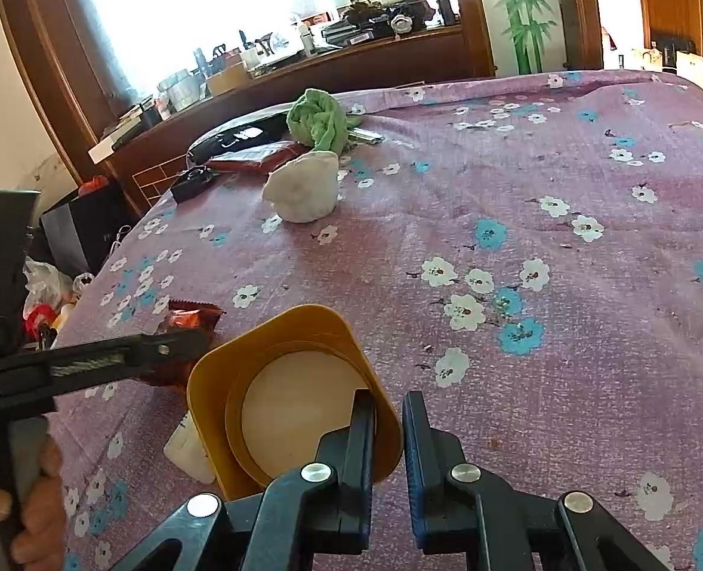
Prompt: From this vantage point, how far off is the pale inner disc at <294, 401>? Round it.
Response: 11 cm

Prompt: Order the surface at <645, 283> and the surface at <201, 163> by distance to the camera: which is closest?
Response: the surface at <645, 283>

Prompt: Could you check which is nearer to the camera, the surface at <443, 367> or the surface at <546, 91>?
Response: the surface at <443, 367>

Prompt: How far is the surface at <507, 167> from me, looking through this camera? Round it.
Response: 29 cm

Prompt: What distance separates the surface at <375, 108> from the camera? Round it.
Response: 48 cm

